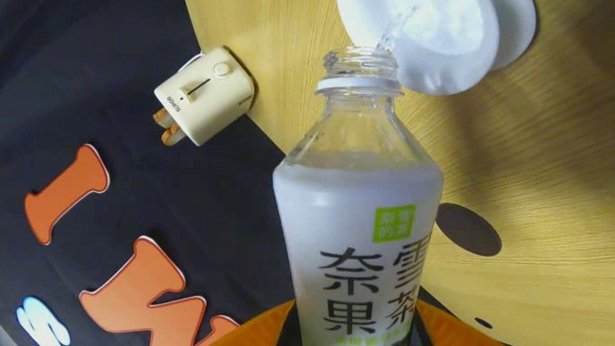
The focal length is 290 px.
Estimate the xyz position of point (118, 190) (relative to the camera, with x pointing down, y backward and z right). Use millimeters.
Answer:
(41, -592, -470)

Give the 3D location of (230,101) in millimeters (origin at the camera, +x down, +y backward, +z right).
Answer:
(-157, -527, -153)

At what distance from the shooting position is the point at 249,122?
75.0 centimetres

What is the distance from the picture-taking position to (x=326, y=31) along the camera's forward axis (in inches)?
10.33

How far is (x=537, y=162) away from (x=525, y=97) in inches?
2.63

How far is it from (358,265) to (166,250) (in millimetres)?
626

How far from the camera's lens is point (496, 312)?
425mm

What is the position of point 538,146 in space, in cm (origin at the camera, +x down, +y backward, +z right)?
(-2.6, -16.2, 17.1)

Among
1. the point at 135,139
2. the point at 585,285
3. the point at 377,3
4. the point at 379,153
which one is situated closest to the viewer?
the point at 379,153

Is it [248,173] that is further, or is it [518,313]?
[248,173]

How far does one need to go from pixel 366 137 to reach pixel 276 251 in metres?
0.606

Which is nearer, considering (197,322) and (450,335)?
(450,335)

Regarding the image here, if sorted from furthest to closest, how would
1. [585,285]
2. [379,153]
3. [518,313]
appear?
[518,313], [585,285], [379,153]

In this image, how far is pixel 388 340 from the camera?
0.092 meters

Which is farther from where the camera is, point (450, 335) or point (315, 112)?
point (315, 112)

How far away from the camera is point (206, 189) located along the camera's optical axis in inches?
25.88

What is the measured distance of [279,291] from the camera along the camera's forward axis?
2.000 ft

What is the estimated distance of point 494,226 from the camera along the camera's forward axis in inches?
10.75

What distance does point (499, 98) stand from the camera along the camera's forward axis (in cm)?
16.5

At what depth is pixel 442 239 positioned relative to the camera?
1.308 feet

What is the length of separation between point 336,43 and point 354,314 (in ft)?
0.904

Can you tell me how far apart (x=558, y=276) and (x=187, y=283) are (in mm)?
684

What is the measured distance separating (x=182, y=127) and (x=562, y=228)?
23.27 inches
